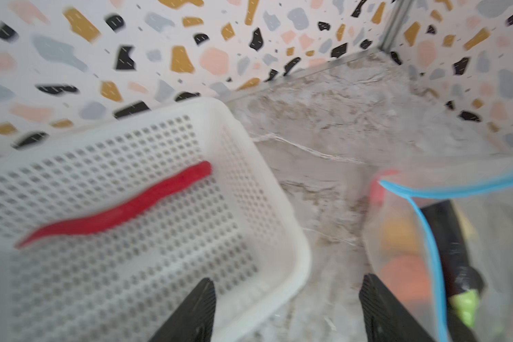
After a pan to centre the white perforated basket @ 71,294 that goes twice as far as needed, on which side of centre does the white perforated basket @ 71,294 end up, left or right?
[A] right
[B] left
=> A
To retreat from the red chili @ 90,224, should a gripper at the image's centre head right or left in the picture?
[A] left
[B] right
=> B
